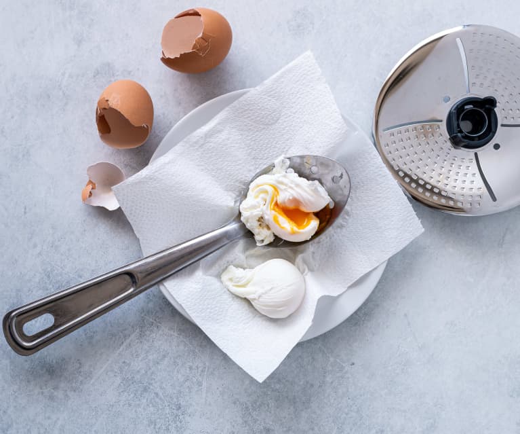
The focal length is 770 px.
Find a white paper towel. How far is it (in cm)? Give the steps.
Position in the image: (217, 188)
Endpoints: (196, 321), (331, 96)
Size in the image = √((331 − 196)² + (321 − 96)²) = 262 px
True size ≈ 20.2 cm
Distance from the camera = focal length × true size / size in the image = 770 × 20.2 / 262 = 59.4 cm
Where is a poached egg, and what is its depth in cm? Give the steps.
Position in the image: (283, 206)
Endpoints: (241, 218), (327, 193)
Size in the image = √((327 − 241)² + (218 − 193)²) = 90 px
True size ≈ 6.8 cm
Distance from the camera = focal length × true size / size in the image = 770 × 6.8 / 90 = 58.2 cm
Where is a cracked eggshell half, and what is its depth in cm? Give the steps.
Position in the image: (196, 41)
Endpoints: (161, 58), (228, 24)
Size in the image = √((228 − 161)² + (58 − 24)²) = 75 px
True size ≈ 5.8 cm
Distance from the camera = focal length × true size / size in the image = 770 × 5.8 / 75 = 59.5 cm
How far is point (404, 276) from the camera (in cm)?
63.7
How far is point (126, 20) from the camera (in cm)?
63.8
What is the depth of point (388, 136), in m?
0.627
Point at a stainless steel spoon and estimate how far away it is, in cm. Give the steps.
Position in the image: (155, 267)
Endpoints: (6, 337), (348, 174)
Size in the image = √((348 − 6)² + (337 − 174)²) = 379 px
True size ≈ 28.8 cm
Distance from the camera = focal length × true size / size in the image = 770 × 28.8 / 379 = 58.5 cm
